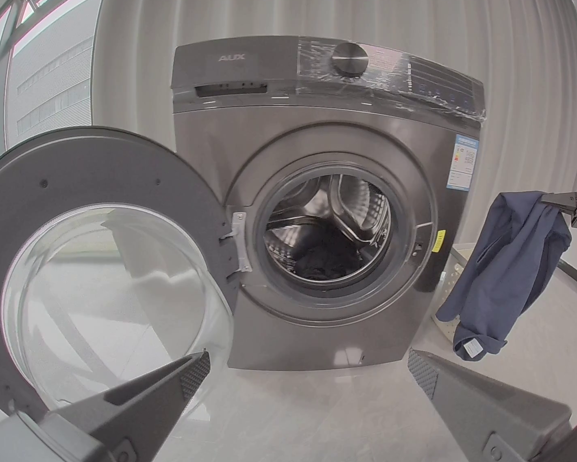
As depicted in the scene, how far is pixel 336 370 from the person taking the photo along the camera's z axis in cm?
59.3

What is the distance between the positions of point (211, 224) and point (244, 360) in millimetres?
466

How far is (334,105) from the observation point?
1.015 ft

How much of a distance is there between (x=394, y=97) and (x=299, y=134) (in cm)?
17.3

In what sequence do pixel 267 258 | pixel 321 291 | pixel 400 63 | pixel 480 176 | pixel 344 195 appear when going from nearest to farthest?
pixel 400 63 → pixel 267 258 → pixel 321 291 → pixel 344 195 → pixel 480 176

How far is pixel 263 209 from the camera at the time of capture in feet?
1.280

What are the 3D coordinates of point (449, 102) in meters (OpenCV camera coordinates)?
(0.282, -0.239, 0.285)

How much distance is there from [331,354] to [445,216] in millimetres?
480

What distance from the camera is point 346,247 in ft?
2.350

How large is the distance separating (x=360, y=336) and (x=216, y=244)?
45.3 centimetres

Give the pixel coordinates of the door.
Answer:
(77, 278)

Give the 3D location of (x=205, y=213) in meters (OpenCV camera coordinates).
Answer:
(-0.124, -0.028, 0.308)

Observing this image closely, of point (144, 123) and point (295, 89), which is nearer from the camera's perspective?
point (295, 89)

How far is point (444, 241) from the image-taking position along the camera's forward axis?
40.6cm

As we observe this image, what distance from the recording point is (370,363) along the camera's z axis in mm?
578

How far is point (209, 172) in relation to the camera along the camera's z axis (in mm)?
360

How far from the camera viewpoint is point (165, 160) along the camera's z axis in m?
0.238

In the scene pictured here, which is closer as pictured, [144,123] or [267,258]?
[267,258]
